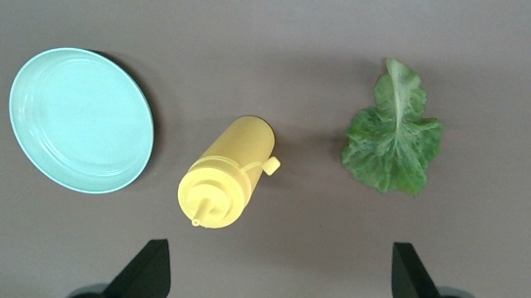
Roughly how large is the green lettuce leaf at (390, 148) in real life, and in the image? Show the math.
True size: about 13.7 cm
Edge pixels: (369, 185), (424, 92)
Size in pixels = sqrt((424 - 369)^2 + (185 - 92)^2) = 108 px
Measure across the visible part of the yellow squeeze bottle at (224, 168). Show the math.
True size: about 6.1 cm
Edge pixels: (206, 151), (252, 194)
Size in pixels = sqrt((252 - 206)^2 + (194 - 151)^2) = 63 px
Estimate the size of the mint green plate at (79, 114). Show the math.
True size: about 19.9 cm
Edge pixels: (25, 64), (137, 176)
Size in pixels = sqrt((137 - 25)^2 + (176 - 64)^2) = 158 px
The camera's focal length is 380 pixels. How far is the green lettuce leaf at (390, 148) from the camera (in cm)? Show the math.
Depth = focal length * true size / size in pixels = 380 * 13.7 / 108 = 48.2 cm
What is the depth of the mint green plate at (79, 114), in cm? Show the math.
Depth = focal length * true size / size in pixels = 380 * 19.9 / 158 = 47.9 cm
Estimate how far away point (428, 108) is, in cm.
45.9
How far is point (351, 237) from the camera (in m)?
0.519
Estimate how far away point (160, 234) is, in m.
0.553
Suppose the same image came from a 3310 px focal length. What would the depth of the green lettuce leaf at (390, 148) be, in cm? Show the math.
Depth = focal length * true size / size in pixels = 3310 * 13.7 / 108 = 419.9 cm
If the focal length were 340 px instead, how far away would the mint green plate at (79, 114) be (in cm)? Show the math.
Depth = focal length * true size / size in pixels = 340 * 19.9 / 158 = 42.8 cm
